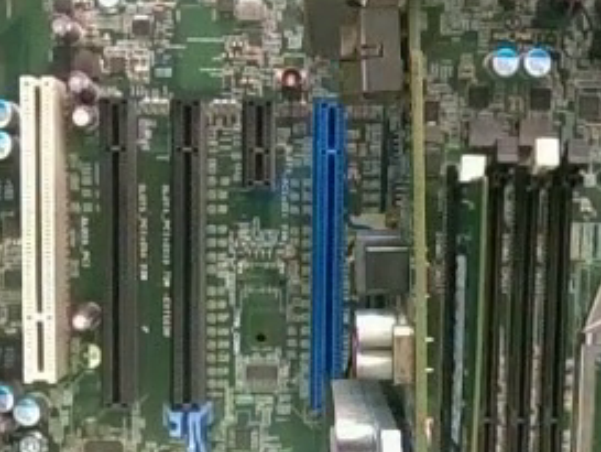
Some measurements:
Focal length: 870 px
viewer distance to the spot at (153, 292): 0.258 m
the spot at (500, 228) z distance from camera: 0.253 m
spatial distance the spot at (175, 237) to the spot at (311, 102): 0.056 m
